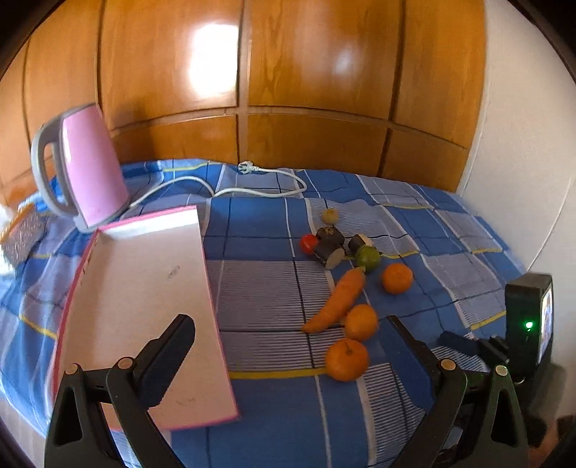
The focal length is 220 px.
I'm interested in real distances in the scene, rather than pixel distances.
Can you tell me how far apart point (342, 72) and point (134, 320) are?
0.608m

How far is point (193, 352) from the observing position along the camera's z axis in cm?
17.8

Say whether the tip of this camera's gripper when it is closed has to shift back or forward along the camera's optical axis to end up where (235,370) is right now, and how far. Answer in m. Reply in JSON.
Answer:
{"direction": "forward", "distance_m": 0.043}

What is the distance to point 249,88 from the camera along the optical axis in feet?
1.292

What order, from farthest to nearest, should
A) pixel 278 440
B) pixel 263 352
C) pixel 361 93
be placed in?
pixel 361 93 → pixel 263 352 → pixel 278 440

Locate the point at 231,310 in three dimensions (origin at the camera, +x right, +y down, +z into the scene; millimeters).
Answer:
(-58, 63, 223)

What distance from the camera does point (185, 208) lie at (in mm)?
313

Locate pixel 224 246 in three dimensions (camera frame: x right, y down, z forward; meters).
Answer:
(-0.086, -0.006, 0.303)

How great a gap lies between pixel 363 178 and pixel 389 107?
0.219 meters

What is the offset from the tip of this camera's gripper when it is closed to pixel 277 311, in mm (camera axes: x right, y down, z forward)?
(-9, 29, 99)

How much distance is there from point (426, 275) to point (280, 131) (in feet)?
1.426

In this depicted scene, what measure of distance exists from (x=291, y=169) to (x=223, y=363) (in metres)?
0.459

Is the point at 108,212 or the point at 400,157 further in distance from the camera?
the point at 400,157

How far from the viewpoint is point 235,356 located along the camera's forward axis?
184mm

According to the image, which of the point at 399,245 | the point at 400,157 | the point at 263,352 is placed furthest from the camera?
the point at 400,157

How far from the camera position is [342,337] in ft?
0.682

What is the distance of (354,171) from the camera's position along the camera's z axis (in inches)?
22.16

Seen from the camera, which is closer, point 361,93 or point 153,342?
point 153,342

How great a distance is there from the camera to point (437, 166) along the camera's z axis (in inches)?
22.36

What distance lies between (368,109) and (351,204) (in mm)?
283

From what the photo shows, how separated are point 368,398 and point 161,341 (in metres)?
0.176

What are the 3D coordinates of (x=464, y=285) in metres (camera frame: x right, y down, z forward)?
(0.287, 0.055, 0.267)

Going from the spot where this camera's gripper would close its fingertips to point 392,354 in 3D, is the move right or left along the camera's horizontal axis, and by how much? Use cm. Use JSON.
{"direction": "right", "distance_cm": 5.0}

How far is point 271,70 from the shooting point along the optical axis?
0.368 m

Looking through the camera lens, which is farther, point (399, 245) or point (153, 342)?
point (399, 245)

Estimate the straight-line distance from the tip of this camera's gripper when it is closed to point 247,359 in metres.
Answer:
0.090

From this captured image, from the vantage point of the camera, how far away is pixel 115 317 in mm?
188
